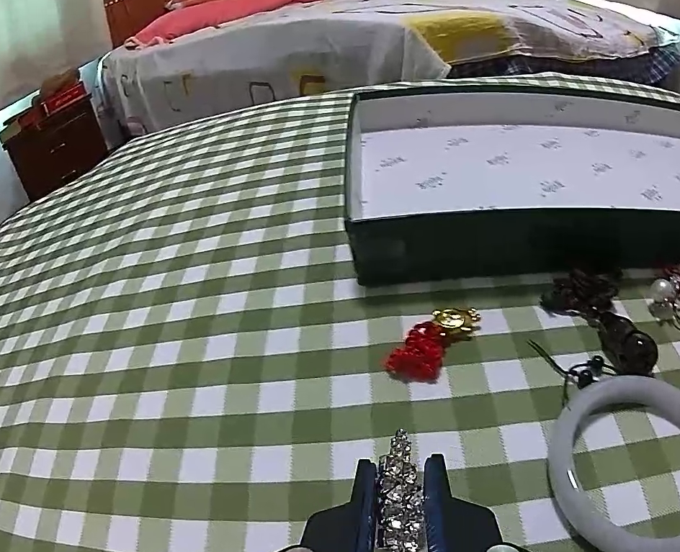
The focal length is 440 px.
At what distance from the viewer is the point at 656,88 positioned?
511 mm

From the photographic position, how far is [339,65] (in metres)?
0.683

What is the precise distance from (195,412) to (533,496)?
0.421 feet

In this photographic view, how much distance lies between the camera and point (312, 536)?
7.8 centimetres

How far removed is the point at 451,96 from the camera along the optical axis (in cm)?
33.9

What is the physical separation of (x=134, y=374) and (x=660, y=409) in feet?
0.727

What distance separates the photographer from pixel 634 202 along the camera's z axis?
0.766ft

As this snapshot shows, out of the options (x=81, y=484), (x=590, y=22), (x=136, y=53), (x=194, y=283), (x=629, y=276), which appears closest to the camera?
(x=81, y=484)

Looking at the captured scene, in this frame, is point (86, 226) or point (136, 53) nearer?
point (86, 226)

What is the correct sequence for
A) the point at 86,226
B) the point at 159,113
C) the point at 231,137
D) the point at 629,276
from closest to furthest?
the point at 629,276, the point at 86,226, the point at 231,137, the point at 159,113

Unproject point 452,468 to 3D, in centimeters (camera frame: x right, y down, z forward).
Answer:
(3.5, 6.1, 12.8)

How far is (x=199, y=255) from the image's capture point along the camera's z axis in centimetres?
25.4

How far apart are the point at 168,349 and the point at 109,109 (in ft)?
7.392

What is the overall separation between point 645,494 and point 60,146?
87.96 inches

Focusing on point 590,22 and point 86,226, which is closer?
point 86,226

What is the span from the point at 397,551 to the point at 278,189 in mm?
247

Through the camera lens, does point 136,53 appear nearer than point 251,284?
No

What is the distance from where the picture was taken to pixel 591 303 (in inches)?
6.53

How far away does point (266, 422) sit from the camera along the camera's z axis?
0.506ft

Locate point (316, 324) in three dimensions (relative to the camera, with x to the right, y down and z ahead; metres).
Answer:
(-0.010, 0.021, 0.190)

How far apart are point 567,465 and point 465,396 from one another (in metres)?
0.045

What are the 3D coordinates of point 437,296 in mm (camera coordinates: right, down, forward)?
(43, 8, 191)

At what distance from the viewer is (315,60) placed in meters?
0.720
